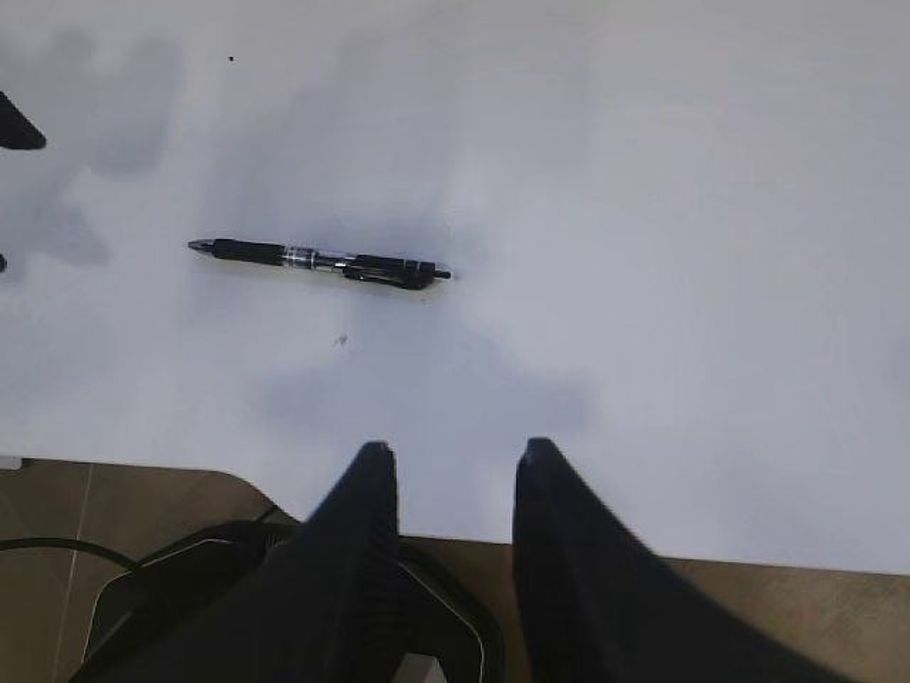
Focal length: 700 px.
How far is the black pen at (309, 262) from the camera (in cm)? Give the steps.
Real size ≈ 14.2 cm
Endpoints: (190, 248), (443, 278)
Size in the image = √((443 - 190)² + (278 - 248)²) = 255 px
Distance from the camera = focal length × real size / size in the image = 700 × 14.2 / 255 = 39.0 cm
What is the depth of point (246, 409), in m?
0.37
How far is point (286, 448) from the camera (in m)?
0.36
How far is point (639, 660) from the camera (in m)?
0.06
